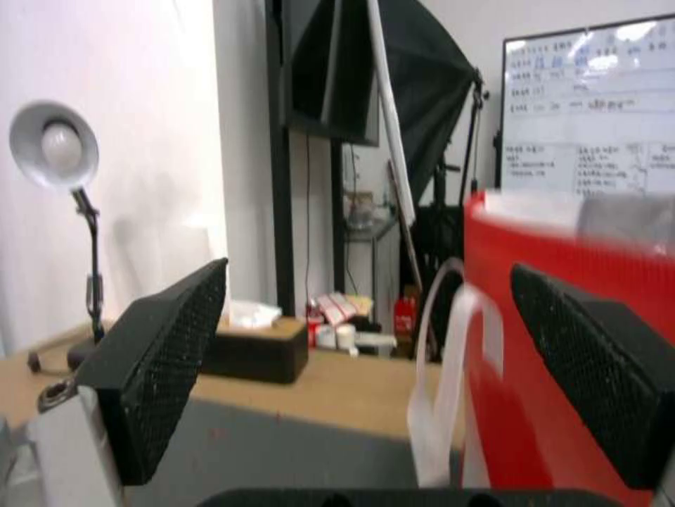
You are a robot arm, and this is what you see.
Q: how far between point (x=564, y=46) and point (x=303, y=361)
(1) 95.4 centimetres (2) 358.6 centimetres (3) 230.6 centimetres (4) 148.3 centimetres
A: 3
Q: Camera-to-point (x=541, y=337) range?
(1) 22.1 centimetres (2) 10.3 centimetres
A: 2
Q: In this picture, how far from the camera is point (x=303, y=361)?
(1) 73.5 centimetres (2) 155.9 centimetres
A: 1
